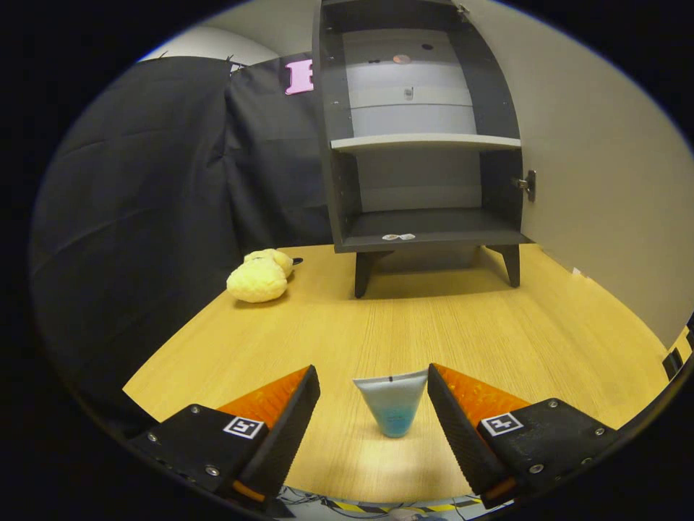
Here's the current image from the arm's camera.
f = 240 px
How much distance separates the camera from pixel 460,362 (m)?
Approx. 0.259 m
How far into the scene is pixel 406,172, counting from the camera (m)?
Approx. 0.563 m
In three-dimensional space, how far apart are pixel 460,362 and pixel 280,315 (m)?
Approx. 0.332 m
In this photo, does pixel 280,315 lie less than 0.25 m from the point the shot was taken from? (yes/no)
No
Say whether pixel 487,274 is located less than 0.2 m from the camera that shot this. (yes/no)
No
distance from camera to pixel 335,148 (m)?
Approx. 0.349 m
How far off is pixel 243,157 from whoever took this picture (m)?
Approx. 0.841 m
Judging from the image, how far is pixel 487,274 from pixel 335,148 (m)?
Approx. 0.430 m
